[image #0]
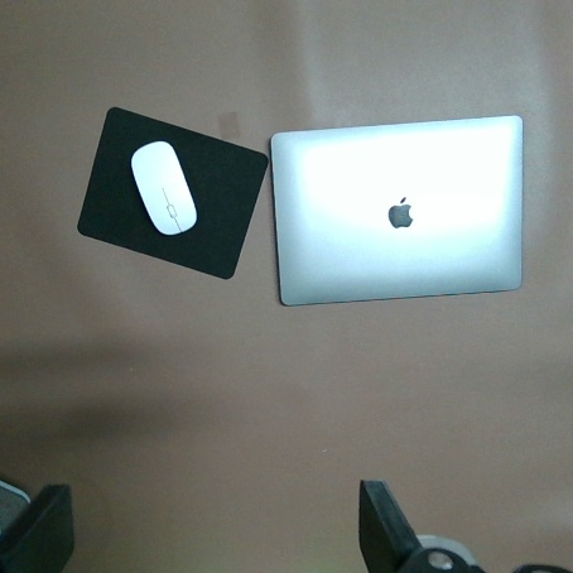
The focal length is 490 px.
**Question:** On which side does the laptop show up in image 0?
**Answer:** Right

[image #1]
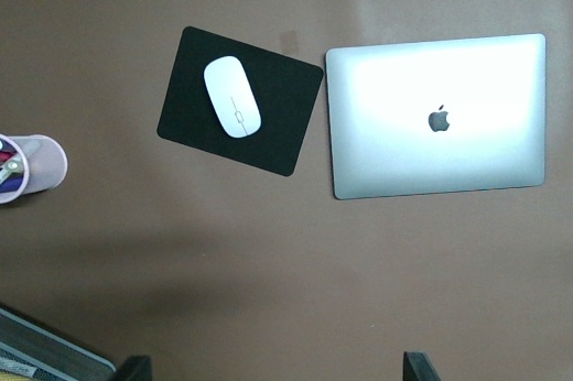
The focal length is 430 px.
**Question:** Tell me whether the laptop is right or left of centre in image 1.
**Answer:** Right

